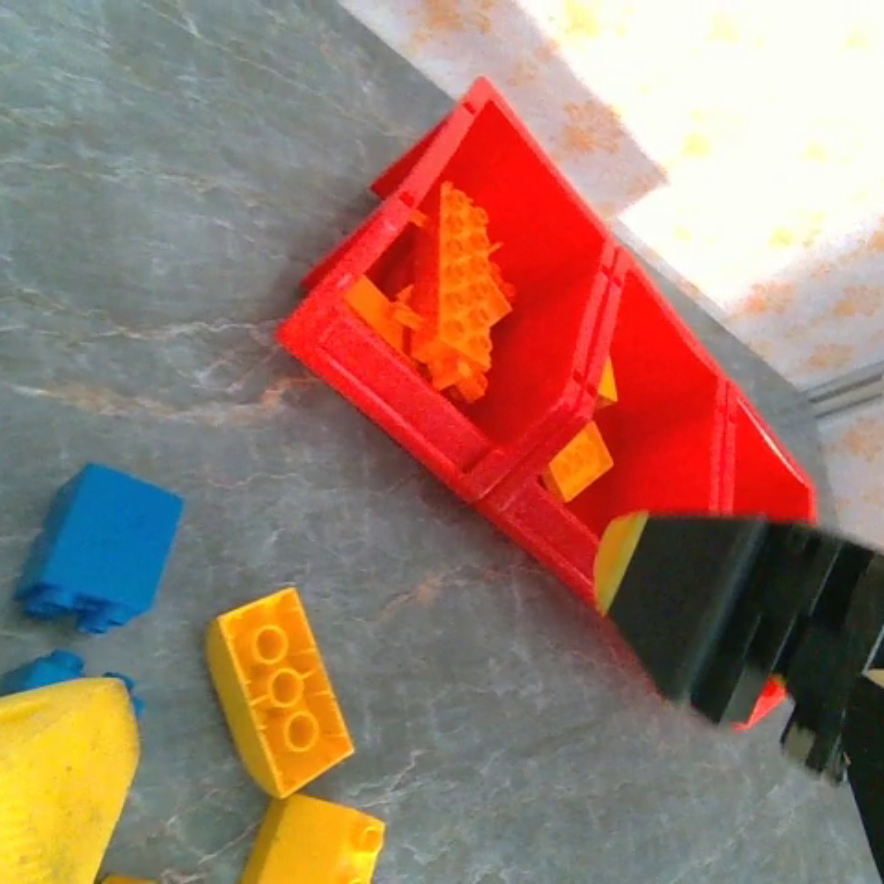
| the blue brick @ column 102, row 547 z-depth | 215 millimetres. |
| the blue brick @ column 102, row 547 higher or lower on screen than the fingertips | Higher. |
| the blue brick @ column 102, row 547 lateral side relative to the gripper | Left. |
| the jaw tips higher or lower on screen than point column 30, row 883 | Higher. |
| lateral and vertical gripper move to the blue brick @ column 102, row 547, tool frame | 114 millimetres left; 50 millimetres down. |
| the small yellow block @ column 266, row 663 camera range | 252 millimetres. |
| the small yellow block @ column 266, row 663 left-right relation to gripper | Left. |
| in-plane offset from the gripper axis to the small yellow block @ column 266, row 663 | 76 millimetres left; 107 millimetres down. |
